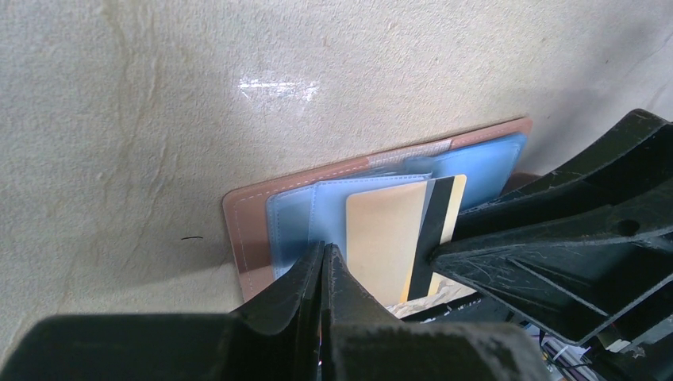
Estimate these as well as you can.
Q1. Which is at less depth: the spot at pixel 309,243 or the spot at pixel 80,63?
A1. the spot at pixel 80,63

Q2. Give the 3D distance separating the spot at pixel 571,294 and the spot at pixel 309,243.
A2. 12.4 centimeters

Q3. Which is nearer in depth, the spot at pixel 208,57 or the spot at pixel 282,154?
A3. the spot at pixel 208,57

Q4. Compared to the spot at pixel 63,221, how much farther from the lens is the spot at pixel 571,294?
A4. 6.1 centimeters

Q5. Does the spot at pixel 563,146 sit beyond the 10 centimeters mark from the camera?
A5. yes

